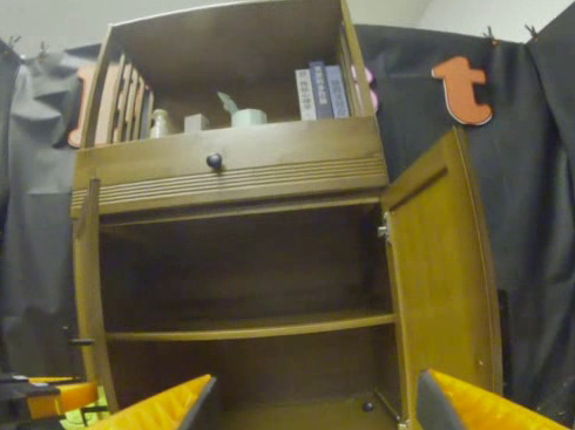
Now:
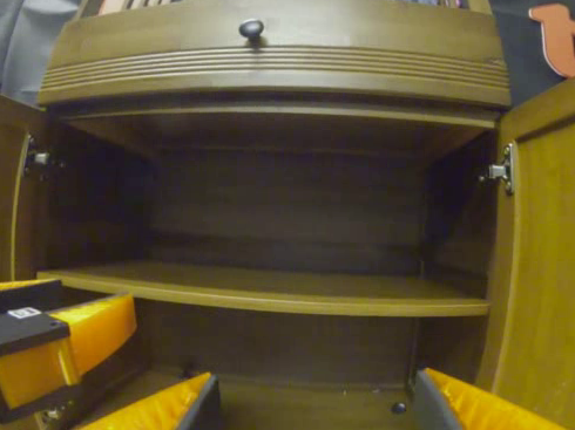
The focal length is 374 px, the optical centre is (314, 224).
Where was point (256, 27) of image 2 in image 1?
[216, 158]
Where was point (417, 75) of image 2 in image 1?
[322, 177]
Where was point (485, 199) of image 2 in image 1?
[382, 249]
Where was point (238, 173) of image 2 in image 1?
[217, 246]
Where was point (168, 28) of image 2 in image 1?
[158, 160]
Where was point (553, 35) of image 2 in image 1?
[454, 88]
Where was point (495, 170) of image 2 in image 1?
[382, 230]
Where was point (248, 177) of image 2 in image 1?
[224, 248]
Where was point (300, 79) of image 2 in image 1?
[251, 191]
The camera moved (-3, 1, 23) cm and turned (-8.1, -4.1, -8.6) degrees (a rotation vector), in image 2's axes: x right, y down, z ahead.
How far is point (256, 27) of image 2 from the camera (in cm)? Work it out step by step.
In image 1: (216, 158)
Lens distortion: too large to triangulate
Estimated depth ≈ 32.6 cm
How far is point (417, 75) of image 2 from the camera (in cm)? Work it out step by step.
In image 1: (322, 177)
Lens distortion: too large to triangulate
Estimated depth ≈ 33.8 cm
